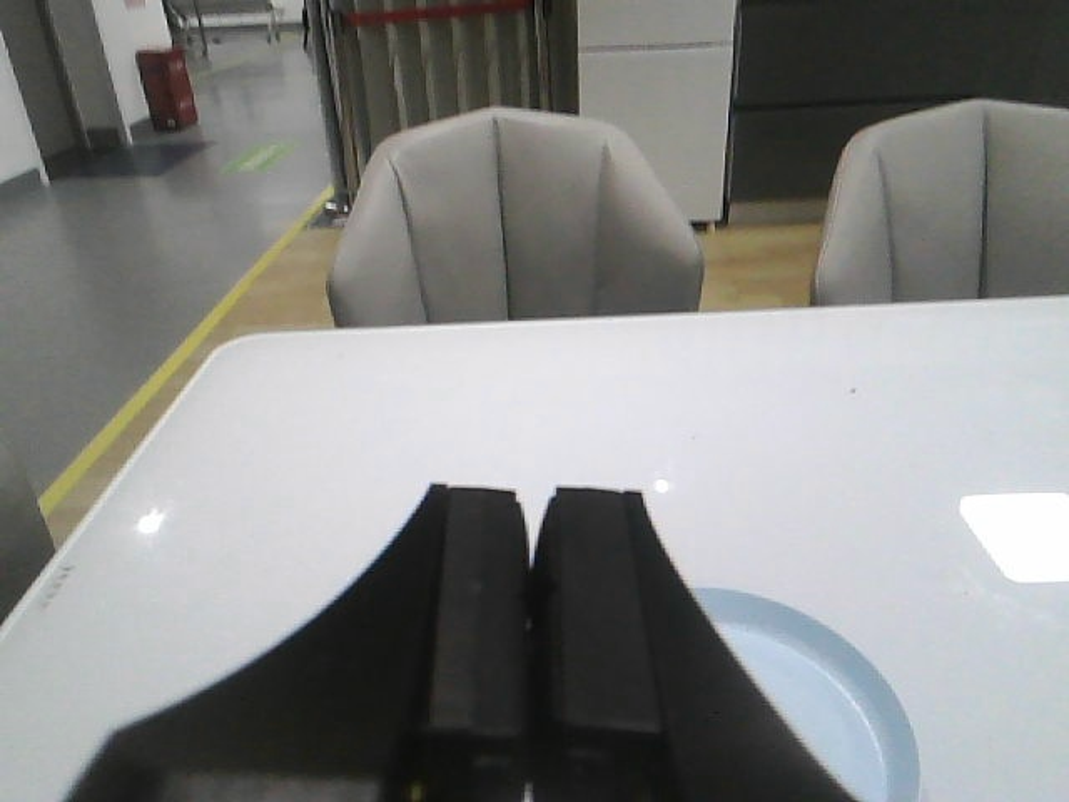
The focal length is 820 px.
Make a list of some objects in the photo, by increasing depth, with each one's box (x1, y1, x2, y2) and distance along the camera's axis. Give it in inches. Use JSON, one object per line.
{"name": "light blue plate", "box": [693, 588, 920, 802], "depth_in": 17.3}
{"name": "gray upholstered chair", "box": [0, 434, 53, 620], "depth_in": 28.6}
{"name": "gray upholstered chair", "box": [813, 100, 1069, 304], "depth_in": 41.1}
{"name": "gray upholstered chair", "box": [327, 109, 703, 326], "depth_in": 45.1}

